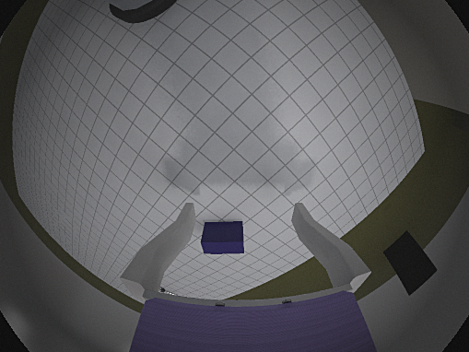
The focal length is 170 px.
Q1. Determine if the spot at column 399, row 156 is positioned left of the end effector. Reply YES or NO.
A1. NO

Q2. Along the hand's own axes, what displacement gets it to the block? In inches, please. Reply in plain English.
A2. You'd move 0.9 inches left, 1.9 inches down and 0.5 inches forward.

Q3. Sideways, where's the spot at column 100, row 182 compared to the fingertips? In inches, please. Reply in plain English.
A3. 8.3 inches left to line up with the spot at column 100, row 182.

Q4. fingertips to the spot at column 399, row 156, forward component along the gripper's axis only? In inches, please. Reply in plain English.
A4. About 1.5 inches along the axis.

Q5. Q: in the gripper frame, how should the end effector translate to align with the spot at column 158, row 36? In inches, please. Reply in plain English.
A5. Jog 3.5 inches left and 7.2 inches up.

Q6. tcp to the spot at column 100, row 182 along the approach axis, how far
In inches, please. Reply in plain English.
A6. Roughly 1.7 inches ahead of the tips.

Q7. How much up-down offset separates the spot at column 100, row 182 from the TCP's approach line in the tool frame? In inches, please. Reply in plain English.
A7. Estimate: 0.4 inches up.

Q8. In its own camera frame, must the tool tip rise or drop to point straight at the spot at column 399, row 156? Reply in plain English.
A8. Up from the camera's view.

